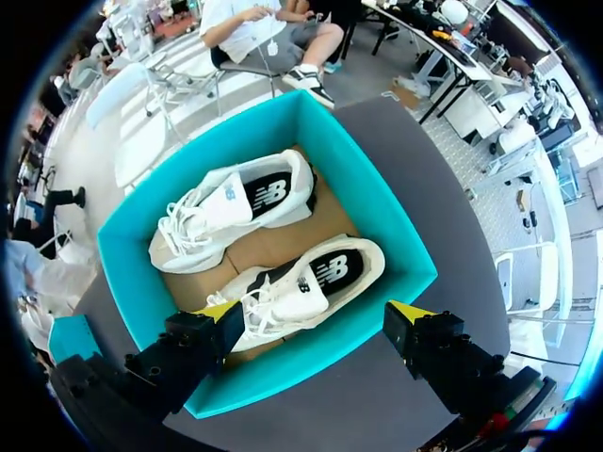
Could you estimate how far the spot at pixel (448,104) is from the camera? Somewhere near 130.4 centimeters.
Now find how far the spot at pixel (404,148) is from the spot at pixel (448,104). About 176.8 centimeters apart.
Of the two, the spot at pixel (404,148) and the spot at pixel (313,230), which one is farther back? I think the spot at pixel (404,148).
Does the camera see the spot at pixel (262,375) from a shorter distance than the spot at pixel (332,102)? Yes or no? yes
Tell me the distance from the camera to the spot at pixel (177,98). 114.7 centimeters.
How far from the camera would you say the spot at pixel (458,280) is? 35.5 centimeters, roughly.
Not the pixel distance, the real one: how far is the spot at pixel (177,98) from the spot at pixel (262,375)? roughly 204.2 centimeters
In three-dimensional space, how far apart are the spot at pixel (332,102) and the spot at pixel (313,230)? It's about 72.1 centimeters.
